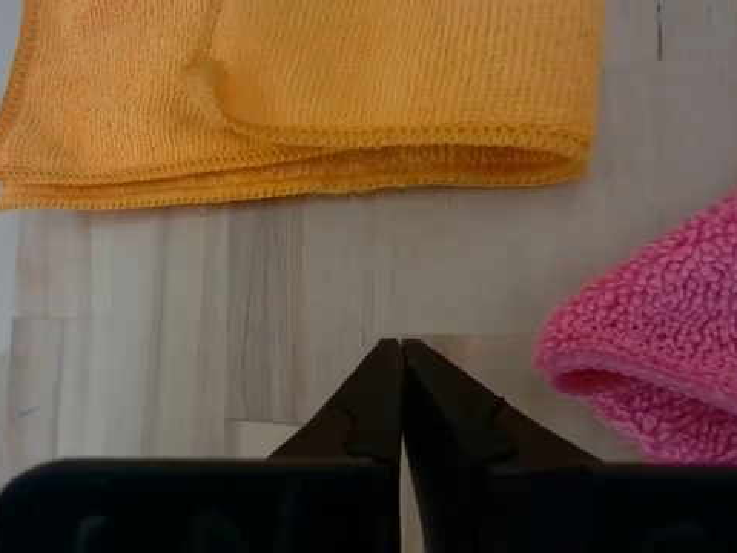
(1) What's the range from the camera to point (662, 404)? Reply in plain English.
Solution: Point (662, 404) is at a depth of 105 millimetres.
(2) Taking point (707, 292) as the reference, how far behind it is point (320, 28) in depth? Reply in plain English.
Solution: The depth gap between point (707, 292) and the farther point (320, 28) is 44 millimetres.
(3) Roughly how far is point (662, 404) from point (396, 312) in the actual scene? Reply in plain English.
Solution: The real-world distance between point (662, 404) and point (396, 312) is approximately 64 millimetres.
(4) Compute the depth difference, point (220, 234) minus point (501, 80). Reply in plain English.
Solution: The depth of point (220, 234) exceeds that of point (501, 80) by 38 millimetres.
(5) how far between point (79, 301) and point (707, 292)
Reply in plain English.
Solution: Point (707, 292) lies at a distance from point (79, 301) of about 179 millimetres.
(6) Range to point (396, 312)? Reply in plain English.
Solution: Point (396, 312) lies at roughly 133 millimetres from the camera.
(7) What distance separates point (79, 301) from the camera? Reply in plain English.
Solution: The camera is separated from point (79, 301) by 168 millimetres.
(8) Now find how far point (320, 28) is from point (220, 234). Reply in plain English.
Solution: From point (220, 234) to point (320, 28) it is 66 millimetres.
